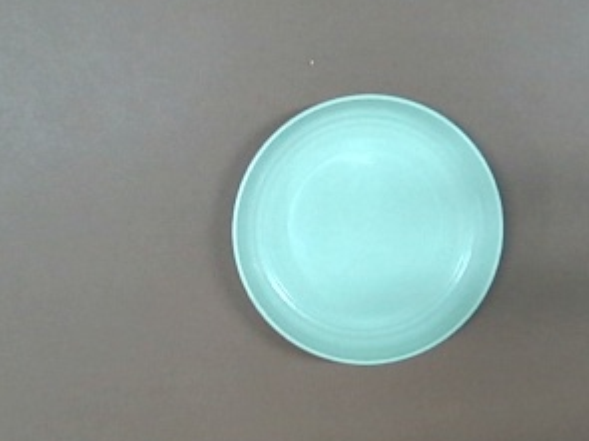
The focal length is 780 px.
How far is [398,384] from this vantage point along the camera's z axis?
1.771ft

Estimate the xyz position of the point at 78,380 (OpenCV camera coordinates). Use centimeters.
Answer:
(-15.2, 11.4, 55.3)

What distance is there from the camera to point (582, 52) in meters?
0.51

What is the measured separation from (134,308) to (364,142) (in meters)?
0.20

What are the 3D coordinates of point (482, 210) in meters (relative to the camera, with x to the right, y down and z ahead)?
(0.126, -0.006, 0.513)

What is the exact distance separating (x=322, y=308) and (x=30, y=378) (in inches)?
8.39

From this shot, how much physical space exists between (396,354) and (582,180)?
17.3 centimetres

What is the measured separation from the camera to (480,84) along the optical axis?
51.6cm

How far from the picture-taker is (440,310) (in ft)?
1.72

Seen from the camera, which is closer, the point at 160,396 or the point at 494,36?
the point at 494,36

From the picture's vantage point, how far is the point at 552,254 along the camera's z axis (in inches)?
20.55

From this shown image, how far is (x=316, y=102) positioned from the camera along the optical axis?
20.61 inches

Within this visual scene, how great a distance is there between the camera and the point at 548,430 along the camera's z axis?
53.5cm

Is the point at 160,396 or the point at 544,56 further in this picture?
the point at 160,396

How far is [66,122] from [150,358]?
6.75 inches

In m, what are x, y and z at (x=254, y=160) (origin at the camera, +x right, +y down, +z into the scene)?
(-0.026, -0.039, 0.520)

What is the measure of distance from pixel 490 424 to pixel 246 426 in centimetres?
17.4

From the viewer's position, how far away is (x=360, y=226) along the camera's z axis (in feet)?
1.74

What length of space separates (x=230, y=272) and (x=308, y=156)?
0.318 ft

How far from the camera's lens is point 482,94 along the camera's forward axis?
51.6cm
